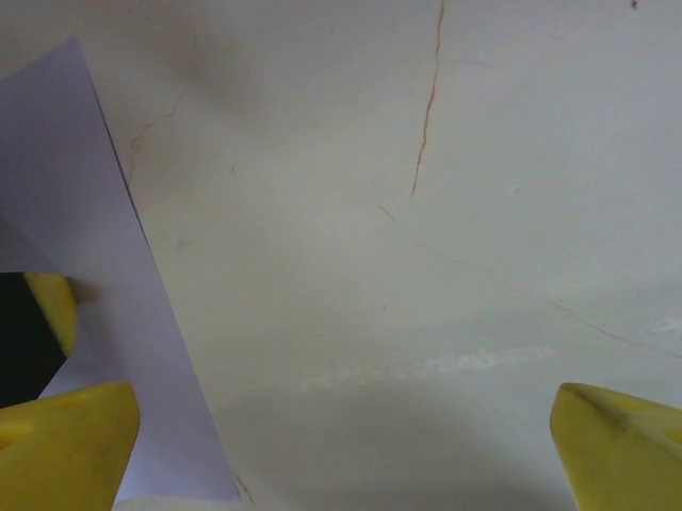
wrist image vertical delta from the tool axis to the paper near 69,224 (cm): up: 0.6
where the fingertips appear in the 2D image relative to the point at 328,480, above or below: above
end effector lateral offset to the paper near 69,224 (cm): left: 11.4
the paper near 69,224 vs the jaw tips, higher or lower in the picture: higher
